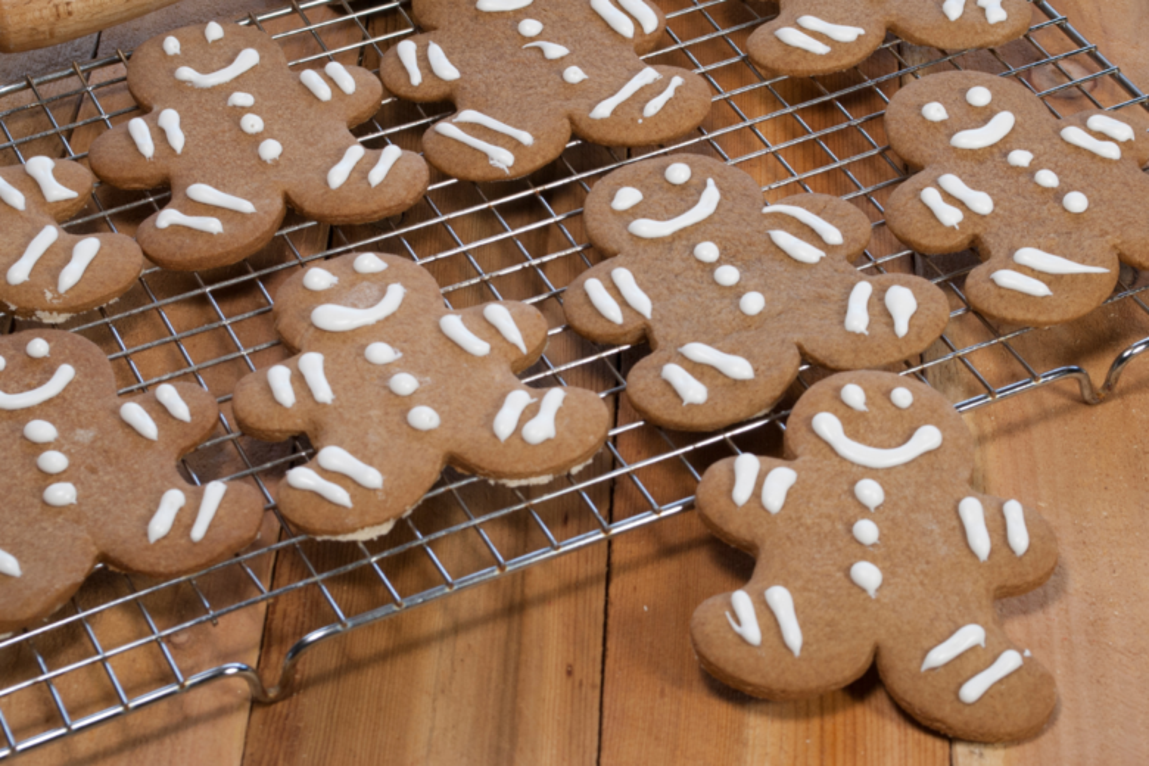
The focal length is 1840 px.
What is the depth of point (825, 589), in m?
0.420
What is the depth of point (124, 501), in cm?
42.8
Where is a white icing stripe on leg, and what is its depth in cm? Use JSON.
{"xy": [785, 616], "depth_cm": 41.6}
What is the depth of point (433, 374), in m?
0.449
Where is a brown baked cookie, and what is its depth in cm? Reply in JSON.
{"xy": [405, 395], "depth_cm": 44.3}
